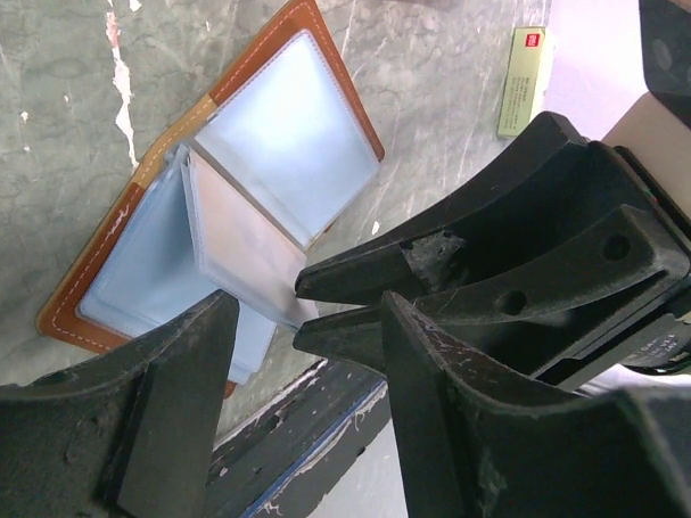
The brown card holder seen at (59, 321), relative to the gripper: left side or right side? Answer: Left, I think.
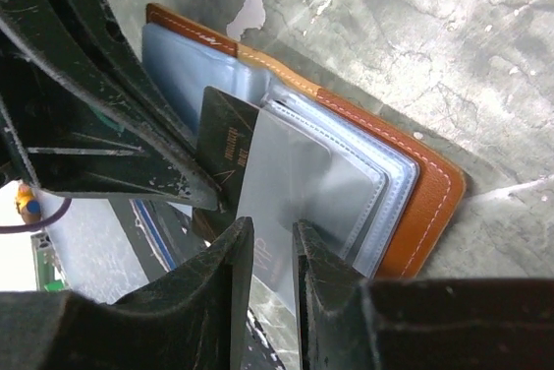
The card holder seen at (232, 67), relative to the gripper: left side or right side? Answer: Left, I think.
